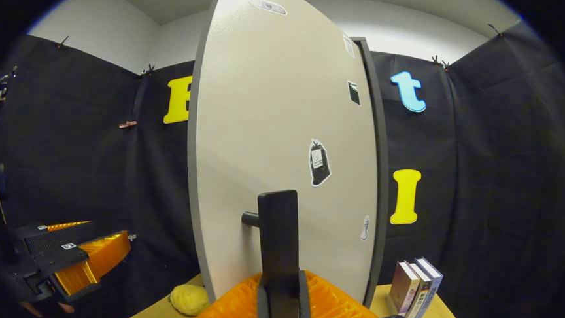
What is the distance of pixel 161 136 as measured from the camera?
83.7cm

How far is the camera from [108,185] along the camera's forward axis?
0.781m

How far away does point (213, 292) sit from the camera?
106 millimetres

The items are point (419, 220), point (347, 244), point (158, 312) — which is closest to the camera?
point (347, 244)

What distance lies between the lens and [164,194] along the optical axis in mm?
819

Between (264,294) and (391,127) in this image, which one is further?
(391,127)

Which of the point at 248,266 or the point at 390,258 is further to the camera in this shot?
the point at 390,258

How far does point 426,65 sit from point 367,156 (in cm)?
101.2

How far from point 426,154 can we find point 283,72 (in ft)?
3.018

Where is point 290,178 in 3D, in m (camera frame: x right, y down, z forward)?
(0.007, 0.018, 0.174)

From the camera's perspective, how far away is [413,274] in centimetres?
41.1

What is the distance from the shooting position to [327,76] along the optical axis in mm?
243

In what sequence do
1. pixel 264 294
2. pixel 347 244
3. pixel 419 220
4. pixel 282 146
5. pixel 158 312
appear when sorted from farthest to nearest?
1. pixel 419 220
2. pixel 158 312
3. pixel 347 244
4. pixel 282 146
5. pixel 264 294

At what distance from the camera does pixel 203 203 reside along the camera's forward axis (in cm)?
11.6

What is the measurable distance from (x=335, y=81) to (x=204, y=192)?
230 millimetres

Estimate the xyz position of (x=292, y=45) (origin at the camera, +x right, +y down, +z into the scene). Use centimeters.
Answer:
(1.1, -14.0, 19.7)

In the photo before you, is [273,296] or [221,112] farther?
[221,112]

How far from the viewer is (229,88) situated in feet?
0.449

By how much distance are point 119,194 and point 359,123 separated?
3.500 feet

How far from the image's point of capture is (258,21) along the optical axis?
0.164 m

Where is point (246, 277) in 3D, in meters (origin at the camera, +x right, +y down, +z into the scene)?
(-0.026, 0.095, 0.126)

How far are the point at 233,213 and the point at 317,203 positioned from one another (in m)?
0.100

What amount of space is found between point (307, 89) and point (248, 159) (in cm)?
11.4
